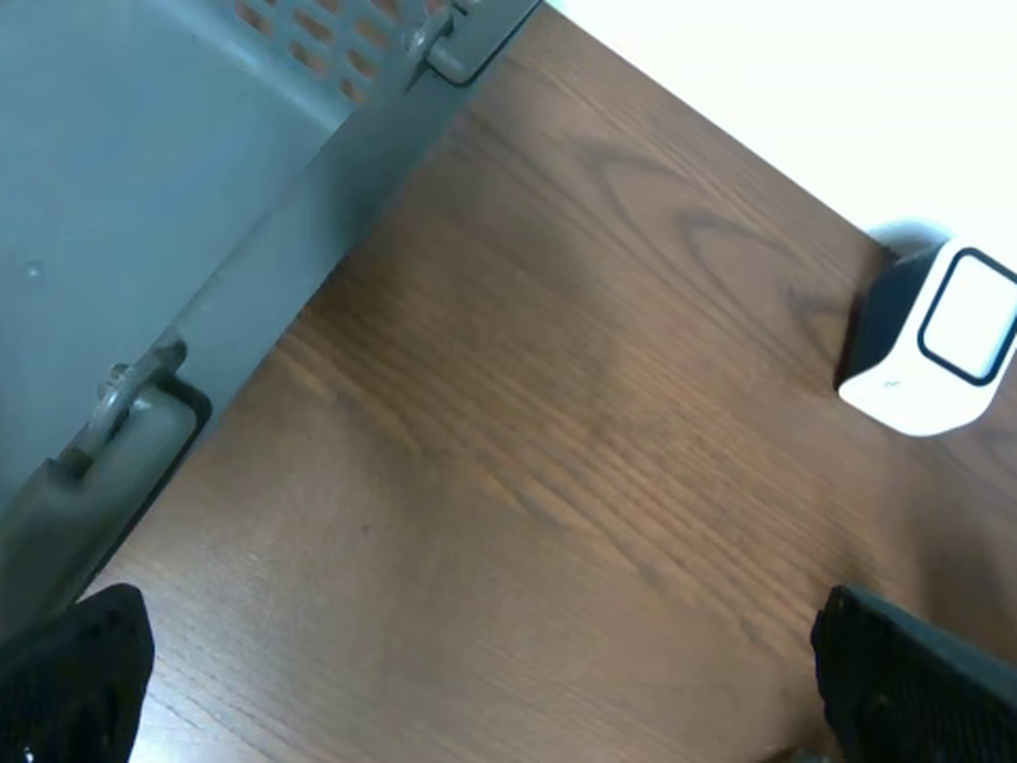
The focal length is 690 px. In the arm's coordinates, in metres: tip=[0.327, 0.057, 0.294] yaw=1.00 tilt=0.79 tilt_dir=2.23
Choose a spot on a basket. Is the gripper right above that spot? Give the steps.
Basket: pixel (113, 255)
Spot straight below the gripper: (292, 589)
Offset right in the picture ≈ -0.112 m
Offset up in the picture ≈ 0.176 m
Picture right, in the arm's axes = (cos(yaw), sin(yaw)) = (cos(1.00), sin(1.00)) = (0.540, 0.841)
Picture up, in the arm's axes = (-sin(yaw), cos(yaw)) = (-0.841, 0.540)
Move = offset right × picture right + offset up × picture up = -0.112 × (0.540, 0.841) + 0.176 × (-0.841, 0.540) = (-0.208, 0.001) m
Goal = tip + move = (0.327, 0.057) + (-0.208, 0.001) = (0.119, 0.058) m
Distance to move = √((-0.208)² + 0.001²) = 0.208 m
Lined up (within 0.02 m)? 0.208 ≥ 0.02, so no
